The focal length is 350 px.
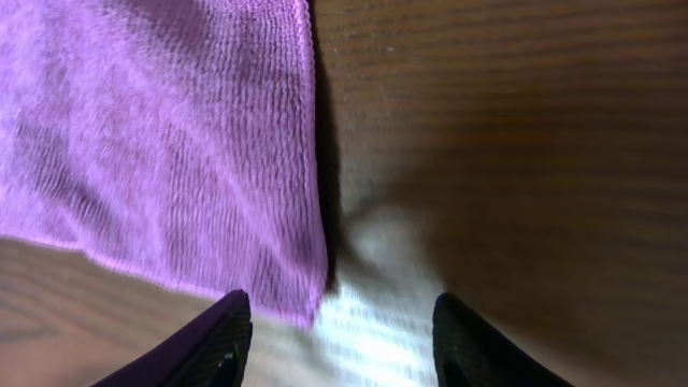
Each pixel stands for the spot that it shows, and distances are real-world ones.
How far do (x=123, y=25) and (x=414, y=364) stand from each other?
0.161 metres

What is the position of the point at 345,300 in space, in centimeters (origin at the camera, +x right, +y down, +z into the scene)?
(0.2, 3.6, 11.5)

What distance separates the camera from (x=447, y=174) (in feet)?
0.324

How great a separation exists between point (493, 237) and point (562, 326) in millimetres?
29

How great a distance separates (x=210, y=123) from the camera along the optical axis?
12.5 centimetres

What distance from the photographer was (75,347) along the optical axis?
174 mm

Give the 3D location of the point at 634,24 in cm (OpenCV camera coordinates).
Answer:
(6.8, -3.9, 8.0)

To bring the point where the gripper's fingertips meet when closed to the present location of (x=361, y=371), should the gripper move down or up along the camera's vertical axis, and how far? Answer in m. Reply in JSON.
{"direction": "down", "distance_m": 0.025}

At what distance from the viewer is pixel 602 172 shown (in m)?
0.085

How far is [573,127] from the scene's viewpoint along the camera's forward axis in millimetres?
86

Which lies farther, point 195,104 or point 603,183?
point 195,104

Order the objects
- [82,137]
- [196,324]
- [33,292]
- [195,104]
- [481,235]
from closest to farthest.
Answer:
[196,324], [481,235], [195,104], [82,137], [33,292]

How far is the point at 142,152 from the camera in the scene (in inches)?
5.54

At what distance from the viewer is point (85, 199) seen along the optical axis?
0.157 metres

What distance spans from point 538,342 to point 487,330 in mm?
36

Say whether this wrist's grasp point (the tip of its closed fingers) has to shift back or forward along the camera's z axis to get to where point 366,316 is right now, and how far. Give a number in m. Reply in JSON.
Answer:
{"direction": "forward", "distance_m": 0.019}

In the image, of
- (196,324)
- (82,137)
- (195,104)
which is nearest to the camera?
(196,324)

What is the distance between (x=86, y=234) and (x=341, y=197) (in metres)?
0.127

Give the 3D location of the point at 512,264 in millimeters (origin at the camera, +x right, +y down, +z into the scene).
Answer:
(47, 20, 95)

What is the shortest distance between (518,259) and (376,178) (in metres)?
0.045

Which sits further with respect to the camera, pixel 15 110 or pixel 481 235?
pixel 15 110

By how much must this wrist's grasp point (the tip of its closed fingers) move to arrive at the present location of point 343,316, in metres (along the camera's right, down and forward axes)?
(0.001, 0.007, 0.022)

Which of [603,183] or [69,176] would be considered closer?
[603,183]

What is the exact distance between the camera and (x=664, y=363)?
8.5cm

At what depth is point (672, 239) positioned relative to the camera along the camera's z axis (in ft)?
0.269

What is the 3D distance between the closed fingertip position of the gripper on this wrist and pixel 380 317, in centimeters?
2.2

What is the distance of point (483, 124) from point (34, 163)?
0.200m
